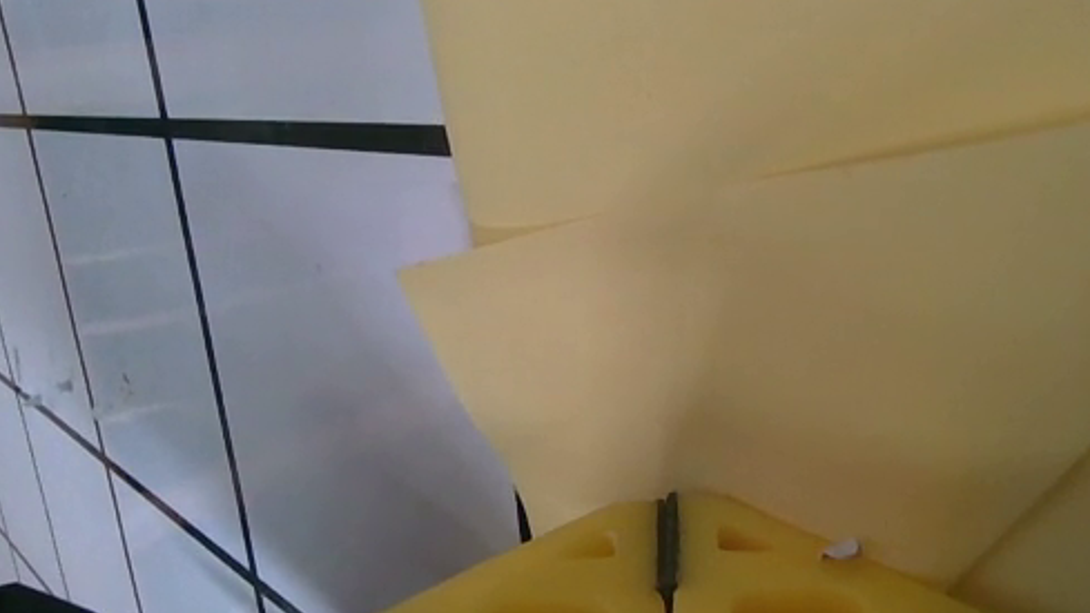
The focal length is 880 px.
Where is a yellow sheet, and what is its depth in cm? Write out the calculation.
Location: (877, 351)
Edges: (881, 162), (949, 578)
Apparent size = √((949 − 881)² + (578 − 162)²) = 422 px
Real size ≈ 3.6 cm
Depth = focal length × real size / apparent size = 880 × 3.6 / 422 = 7.5 cm
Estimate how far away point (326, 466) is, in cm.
15.5
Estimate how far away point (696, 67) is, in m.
0.081
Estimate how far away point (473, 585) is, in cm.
7.2
